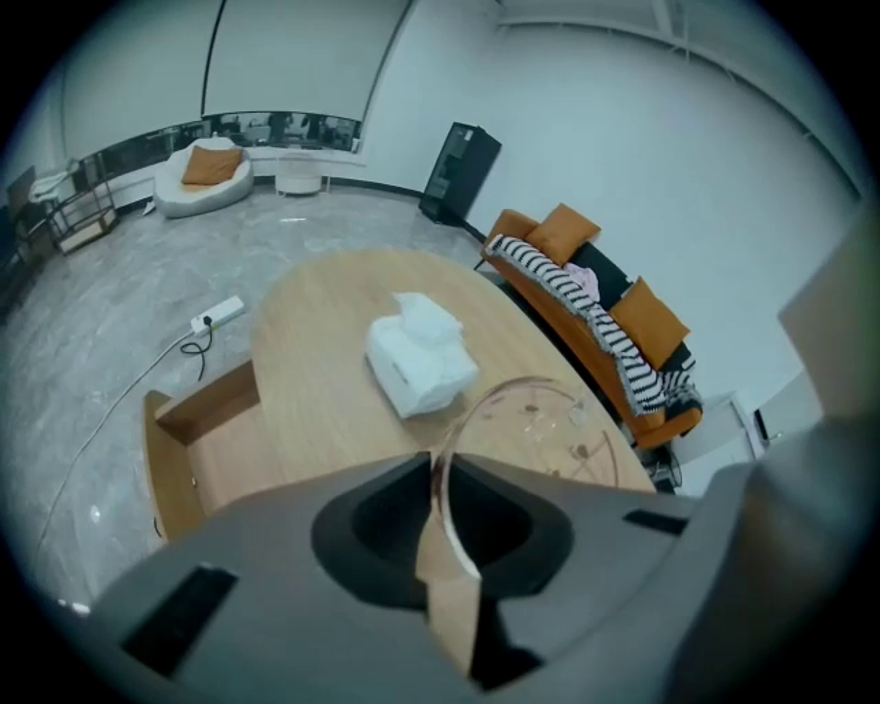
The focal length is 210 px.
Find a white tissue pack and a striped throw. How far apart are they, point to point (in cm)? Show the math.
White tissue pack: at (421, 359), depth ≈ 20.0 cm
Striped throw: at (605, 323), depth ≈ 100.4 cm
Difference in the image plane ≈ 101.0 cm
Depth difference = 100.4 - 20.0 = 80.4 cm
Total distance = √(difference in the image plane² + depth difference²) = √(101.0² + 80.4²) = 129.1 cm
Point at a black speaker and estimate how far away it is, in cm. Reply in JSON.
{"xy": [461, 171], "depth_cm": 165.7}
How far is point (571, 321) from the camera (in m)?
1.049
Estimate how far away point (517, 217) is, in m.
1.231
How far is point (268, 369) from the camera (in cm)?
18.6
